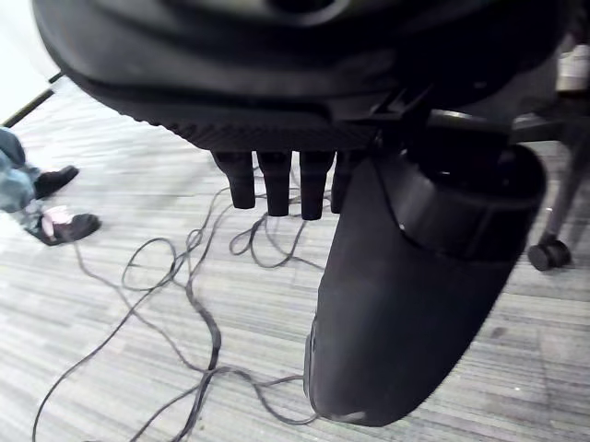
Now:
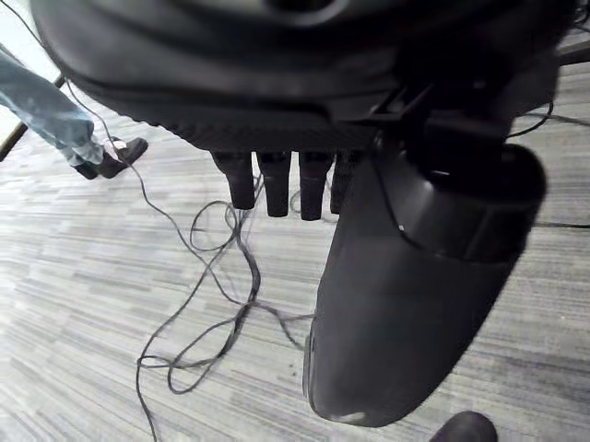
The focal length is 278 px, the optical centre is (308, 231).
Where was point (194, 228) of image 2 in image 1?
[130, 264]
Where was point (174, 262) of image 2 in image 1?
[102, 298]
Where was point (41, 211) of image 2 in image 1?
out of view
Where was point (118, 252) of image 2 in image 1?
[45, 283]
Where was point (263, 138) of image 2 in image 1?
on the gripper
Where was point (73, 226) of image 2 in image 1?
[6, 251]
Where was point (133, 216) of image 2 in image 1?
[70, 246]
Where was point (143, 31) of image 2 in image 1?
on the gripper
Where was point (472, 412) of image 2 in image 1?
out of view
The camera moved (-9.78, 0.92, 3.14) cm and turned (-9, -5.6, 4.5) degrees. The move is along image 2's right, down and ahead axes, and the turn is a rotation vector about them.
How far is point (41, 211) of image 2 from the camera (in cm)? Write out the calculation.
In image 1: out of view, so can't triangulate
Depth ≈ 143.5 cm
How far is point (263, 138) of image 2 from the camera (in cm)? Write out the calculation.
In image 1: it moves with the camera, so can't triangulate
Depth ≈ 7.1 cm
